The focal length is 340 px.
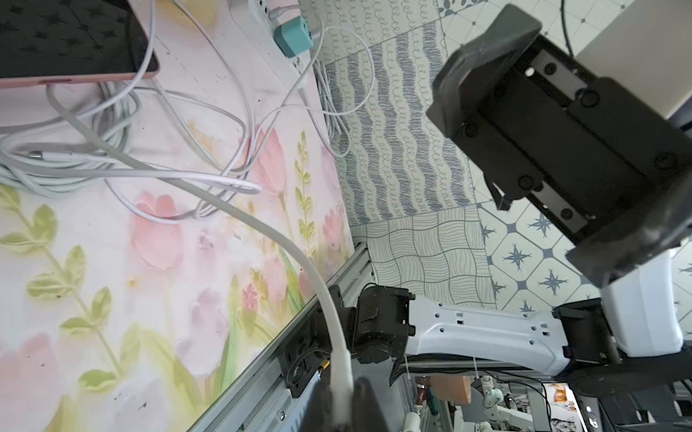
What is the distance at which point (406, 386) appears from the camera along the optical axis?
0.892 metres

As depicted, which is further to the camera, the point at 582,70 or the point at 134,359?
the point at 134,359

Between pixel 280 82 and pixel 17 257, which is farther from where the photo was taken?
pixel 280 82

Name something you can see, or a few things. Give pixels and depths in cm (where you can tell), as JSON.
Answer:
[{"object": "charging cable", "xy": [290, 245]}, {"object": "pink-cased phone", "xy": [7, 16], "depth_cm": 20.4}]

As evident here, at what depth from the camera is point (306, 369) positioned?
46.6cm

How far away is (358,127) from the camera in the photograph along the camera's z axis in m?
0.763

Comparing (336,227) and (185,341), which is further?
(336,227)

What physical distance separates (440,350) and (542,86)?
0.343m

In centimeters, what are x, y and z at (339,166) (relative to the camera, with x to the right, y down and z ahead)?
(-1.5, -11.0, 78.7)

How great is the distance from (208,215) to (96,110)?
137 millimetres

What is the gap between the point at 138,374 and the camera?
0.895 ft

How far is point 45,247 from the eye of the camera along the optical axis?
22.6 cm

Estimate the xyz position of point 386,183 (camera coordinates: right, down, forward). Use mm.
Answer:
(90, -71, 767)

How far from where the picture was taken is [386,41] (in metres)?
0.703

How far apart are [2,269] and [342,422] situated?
0.801 ft

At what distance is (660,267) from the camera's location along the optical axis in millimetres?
306

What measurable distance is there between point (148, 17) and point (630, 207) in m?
0.418

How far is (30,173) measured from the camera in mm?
224
